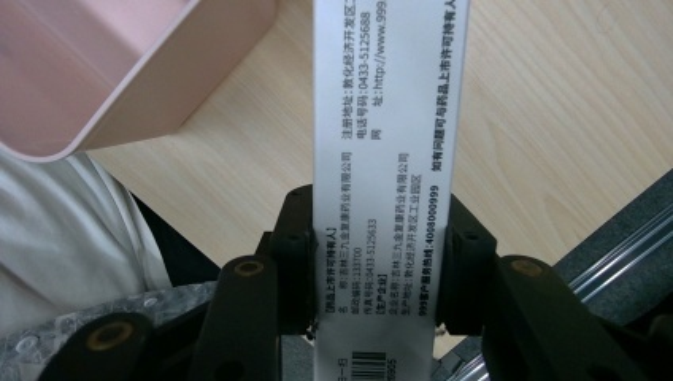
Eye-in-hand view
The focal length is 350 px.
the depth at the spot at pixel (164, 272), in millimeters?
367 mm
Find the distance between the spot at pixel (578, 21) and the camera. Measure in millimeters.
269 mm
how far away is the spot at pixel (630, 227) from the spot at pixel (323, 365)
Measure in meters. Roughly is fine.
1.29 m
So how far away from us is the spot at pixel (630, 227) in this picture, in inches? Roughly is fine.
40 in
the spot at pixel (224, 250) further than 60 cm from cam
nope
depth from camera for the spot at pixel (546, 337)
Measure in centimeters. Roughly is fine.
5 cm
